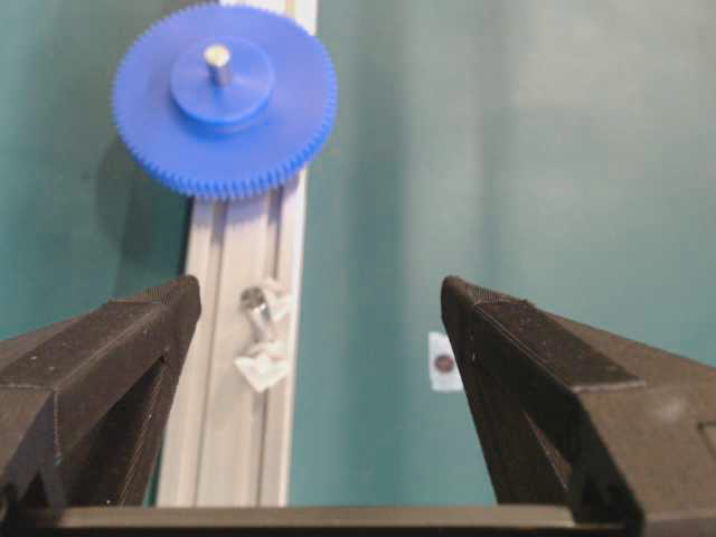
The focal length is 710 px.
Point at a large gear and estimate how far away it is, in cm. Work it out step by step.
Location: (217, 139)
Edges: (113, 93), (335, 111)
Apparent size = sqrt((335 - 113)^2 + (111 - 93)^2) = 223 px
Real size ≈ 11.8 cm
Distance from the camera = focal length * real size / apparent size = 710 * 11.8 / 223 = 37.6 cm
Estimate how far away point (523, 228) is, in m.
0.409
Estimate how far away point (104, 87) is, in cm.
43.6
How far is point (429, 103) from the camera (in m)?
0.438
